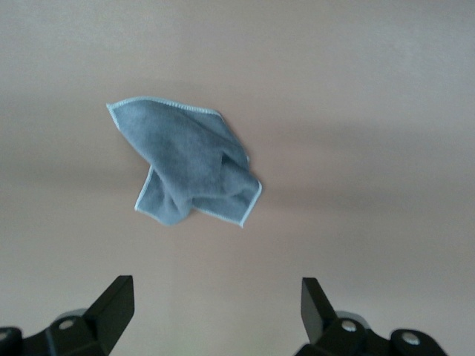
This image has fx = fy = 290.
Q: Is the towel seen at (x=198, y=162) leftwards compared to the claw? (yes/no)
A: yes
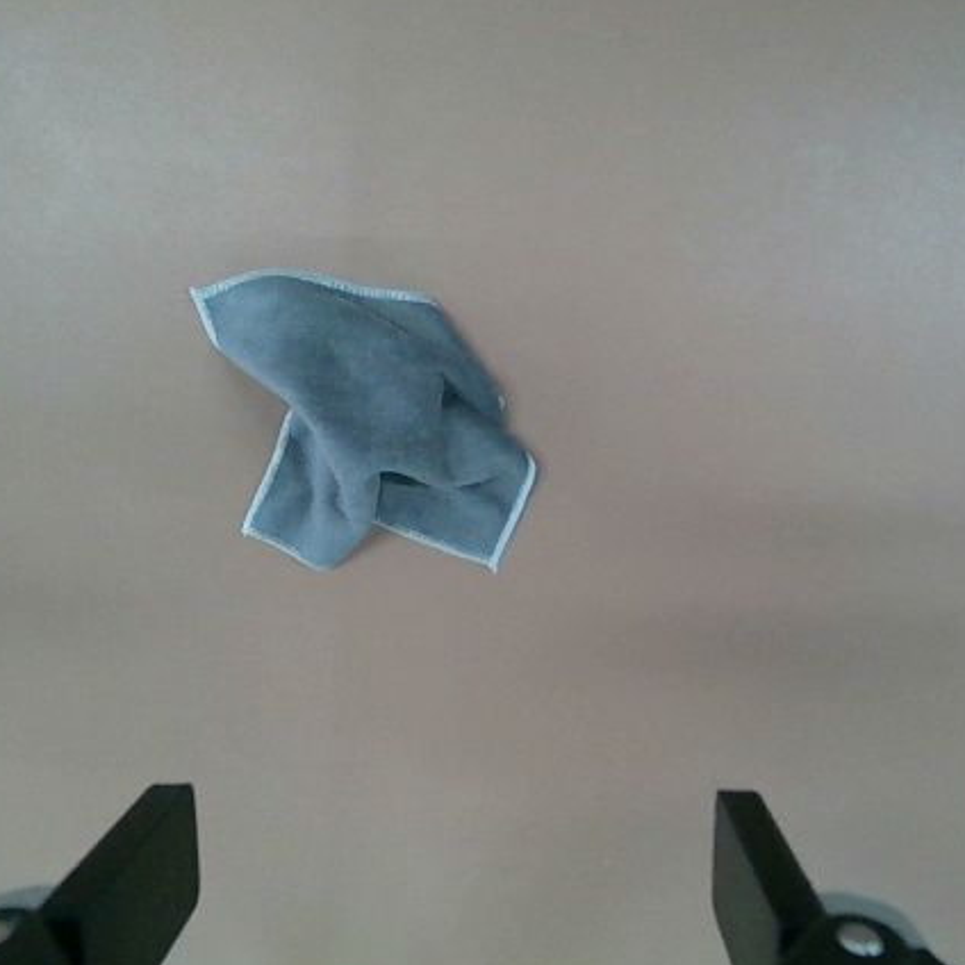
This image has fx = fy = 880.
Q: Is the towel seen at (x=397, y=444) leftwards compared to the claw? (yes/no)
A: yes
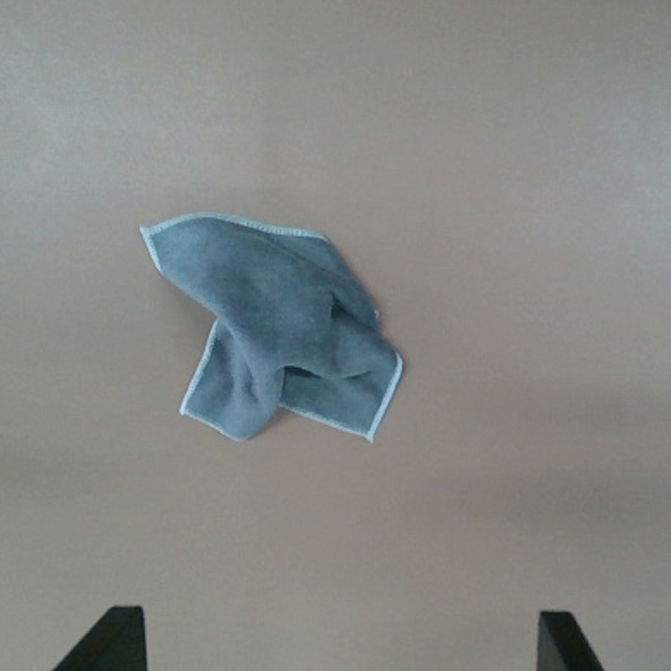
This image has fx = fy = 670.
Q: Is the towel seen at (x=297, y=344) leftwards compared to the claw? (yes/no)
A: yes
